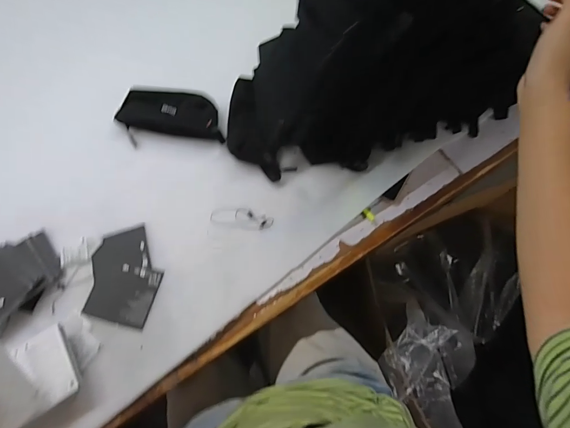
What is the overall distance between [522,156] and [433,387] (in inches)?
19.10

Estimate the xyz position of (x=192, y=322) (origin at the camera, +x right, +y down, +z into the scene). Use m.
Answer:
(-0.145, 0.166, 0.532)

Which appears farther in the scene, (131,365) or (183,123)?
(183,123)

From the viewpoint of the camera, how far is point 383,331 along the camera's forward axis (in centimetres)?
67.6

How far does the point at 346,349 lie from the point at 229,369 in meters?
0.207

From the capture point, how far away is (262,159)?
1.912 feet

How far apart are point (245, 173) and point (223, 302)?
0.718ft

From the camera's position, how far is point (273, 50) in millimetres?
570

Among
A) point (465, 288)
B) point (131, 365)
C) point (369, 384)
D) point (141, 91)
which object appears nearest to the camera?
point (131, 365)

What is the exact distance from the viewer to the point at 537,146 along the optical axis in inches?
12.95

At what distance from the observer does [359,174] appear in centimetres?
58.5

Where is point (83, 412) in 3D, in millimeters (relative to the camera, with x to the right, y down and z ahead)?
(-274, 266, 471)

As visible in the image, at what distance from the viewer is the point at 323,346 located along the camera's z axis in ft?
1.840

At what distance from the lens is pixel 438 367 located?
2.174 ft

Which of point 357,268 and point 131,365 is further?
point 357,268

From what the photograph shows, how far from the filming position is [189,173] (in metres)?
0.586

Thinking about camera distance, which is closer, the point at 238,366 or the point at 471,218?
the point at 238,366

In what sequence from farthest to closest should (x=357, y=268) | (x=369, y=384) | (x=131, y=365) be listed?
(x=357, y=268)
(x=369, y=384)
(x=131, y=365)

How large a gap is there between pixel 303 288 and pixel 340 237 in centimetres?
10.5

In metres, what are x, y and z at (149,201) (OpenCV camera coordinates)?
(-0.233, -0.023, 0.568)

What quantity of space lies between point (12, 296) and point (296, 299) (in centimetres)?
41.7

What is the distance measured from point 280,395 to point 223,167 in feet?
1.220

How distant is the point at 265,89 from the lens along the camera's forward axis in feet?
1.915
